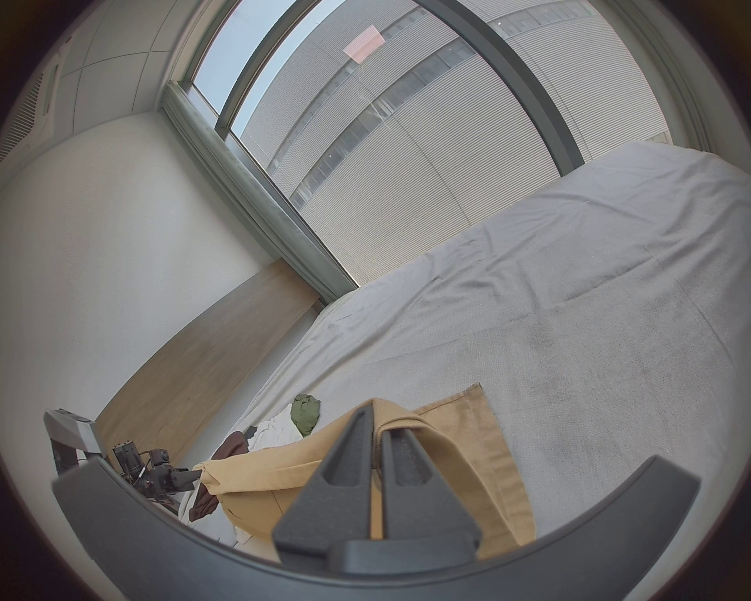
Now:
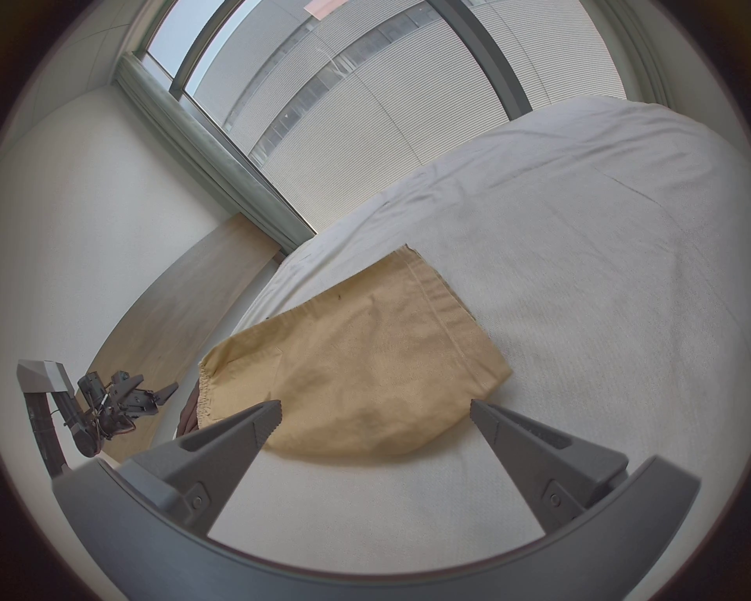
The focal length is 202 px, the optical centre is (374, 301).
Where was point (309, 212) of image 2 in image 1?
[351, 264]
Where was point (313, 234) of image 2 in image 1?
[354, 286]
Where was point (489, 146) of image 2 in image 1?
[550, 216]
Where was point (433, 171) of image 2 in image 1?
[487, 241]
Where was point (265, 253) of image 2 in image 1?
[304, 302]
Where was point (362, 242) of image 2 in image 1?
[411, 333]
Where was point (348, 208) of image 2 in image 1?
[391, 263]
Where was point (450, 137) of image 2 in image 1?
[499, 193]
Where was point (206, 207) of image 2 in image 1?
[248, 250]
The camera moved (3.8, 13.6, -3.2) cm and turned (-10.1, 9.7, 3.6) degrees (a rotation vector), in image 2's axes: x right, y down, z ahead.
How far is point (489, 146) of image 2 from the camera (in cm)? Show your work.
Match in image 1: (550, 216)
Lens distortion: too large to triangulate
Estimated depth ≈ 46.8 cm
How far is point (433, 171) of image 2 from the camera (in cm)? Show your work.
Match in image 1: (487, 241)
Lens distortion: too large to triangulate
Estimated depth ≈ 60.2 cm
